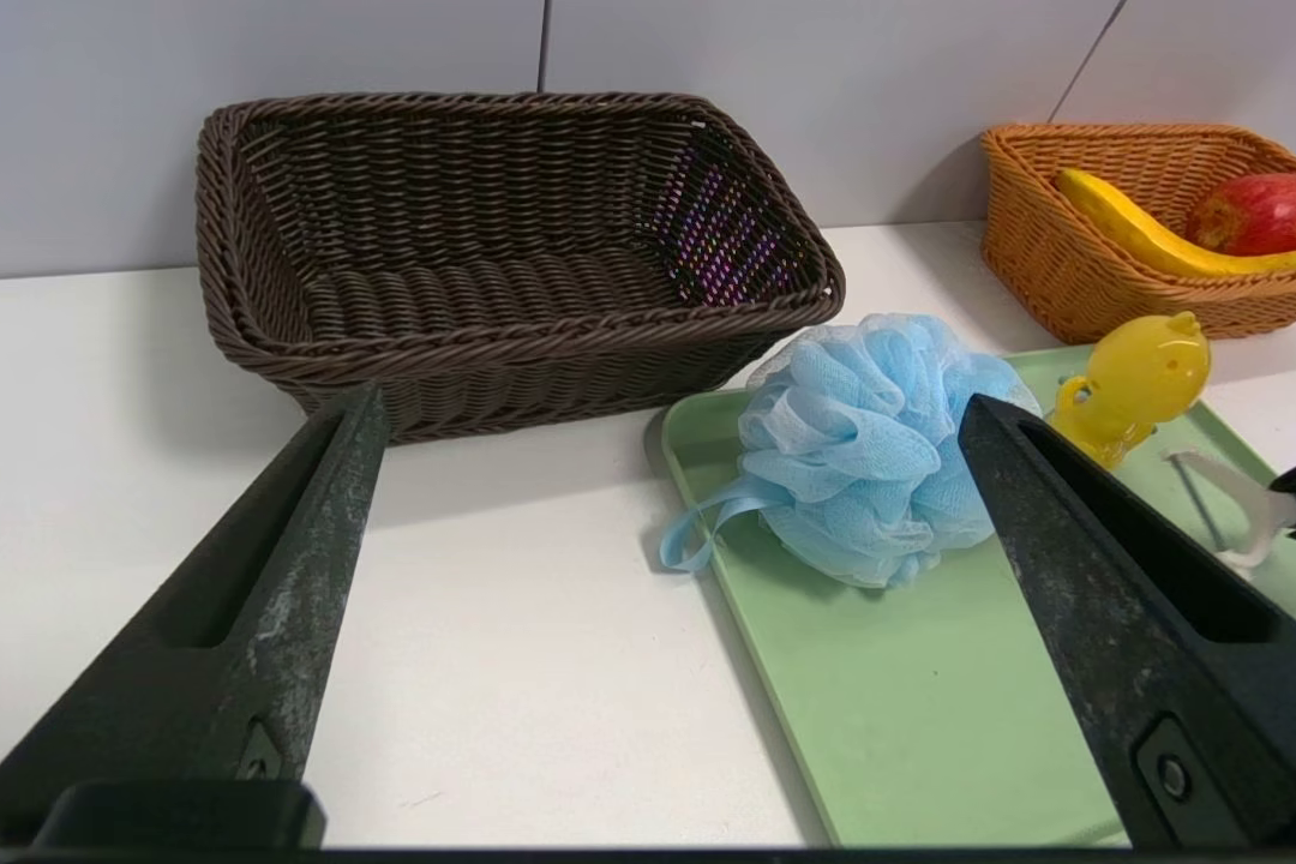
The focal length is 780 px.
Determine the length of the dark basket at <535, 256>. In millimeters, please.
approximately 294 millimetres
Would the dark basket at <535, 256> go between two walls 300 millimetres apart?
yes
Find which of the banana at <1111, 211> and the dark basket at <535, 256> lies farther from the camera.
the banana
